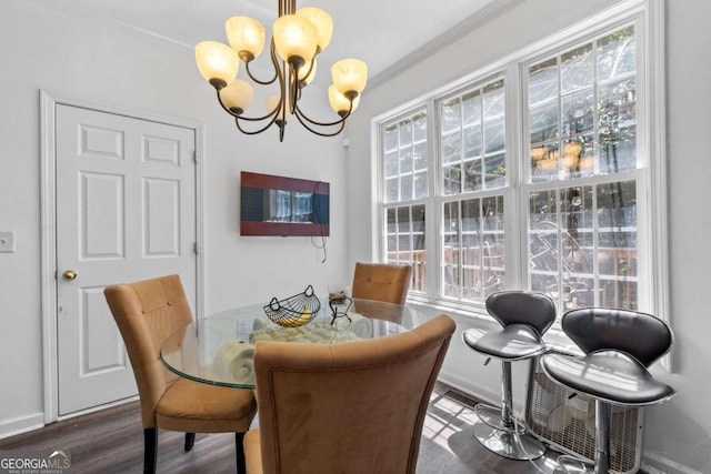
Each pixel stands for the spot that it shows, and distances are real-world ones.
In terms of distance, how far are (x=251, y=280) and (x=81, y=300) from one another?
48.0 inches

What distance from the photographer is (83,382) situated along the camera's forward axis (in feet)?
7.51

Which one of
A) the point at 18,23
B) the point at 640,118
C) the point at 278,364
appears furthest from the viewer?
the point at 18,23

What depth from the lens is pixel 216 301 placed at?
9.38 ft

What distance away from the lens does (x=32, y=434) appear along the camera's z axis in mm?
2043

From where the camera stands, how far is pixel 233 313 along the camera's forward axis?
208 centimetres

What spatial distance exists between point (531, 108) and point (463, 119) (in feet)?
1.81

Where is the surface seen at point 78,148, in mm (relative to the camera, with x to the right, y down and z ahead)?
(-1923, -616, 2281)

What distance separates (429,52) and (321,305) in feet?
7.52

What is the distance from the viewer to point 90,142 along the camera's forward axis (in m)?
2.32

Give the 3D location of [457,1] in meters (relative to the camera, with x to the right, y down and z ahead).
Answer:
(0.70, -1.63, 2.27)

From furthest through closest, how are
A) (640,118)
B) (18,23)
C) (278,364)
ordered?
(18,23), (640,118), (278,364)

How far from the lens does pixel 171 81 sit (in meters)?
2.65

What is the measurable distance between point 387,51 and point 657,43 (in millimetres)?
1875

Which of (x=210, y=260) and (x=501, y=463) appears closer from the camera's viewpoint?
(x=501, y=463)

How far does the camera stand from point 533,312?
6.68 ft

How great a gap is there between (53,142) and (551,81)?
3335mm

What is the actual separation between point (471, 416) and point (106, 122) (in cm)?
330

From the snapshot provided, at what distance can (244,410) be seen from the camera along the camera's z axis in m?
1.41

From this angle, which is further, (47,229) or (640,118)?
(47,229)

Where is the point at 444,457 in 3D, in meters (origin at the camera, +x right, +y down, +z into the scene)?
(0.50, 1.23, 1.83)

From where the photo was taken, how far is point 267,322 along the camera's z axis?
172cm

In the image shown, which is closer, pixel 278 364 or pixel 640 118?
pixel 278 364
